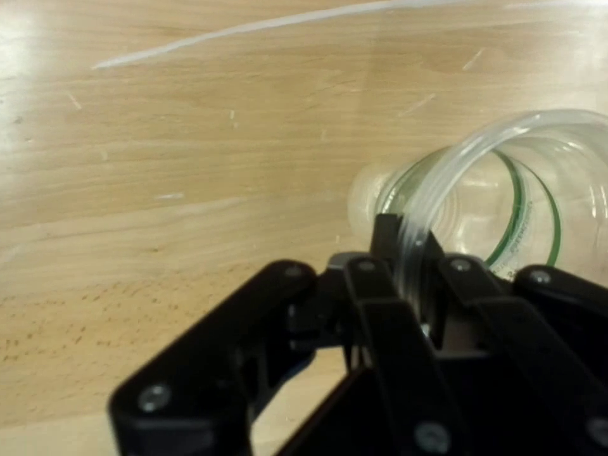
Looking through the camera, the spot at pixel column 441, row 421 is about 6.7 cm away.
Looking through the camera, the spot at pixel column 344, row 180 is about 29.5 cm away.
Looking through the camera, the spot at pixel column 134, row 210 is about 29.0 cm away.
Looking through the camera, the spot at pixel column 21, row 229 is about 28.8 cm away.
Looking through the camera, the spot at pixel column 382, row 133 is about 29.2 cm away.
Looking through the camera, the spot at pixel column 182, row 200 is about 29.1 cm away.
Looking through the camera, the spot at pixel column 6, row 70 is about 27.4 cm away.
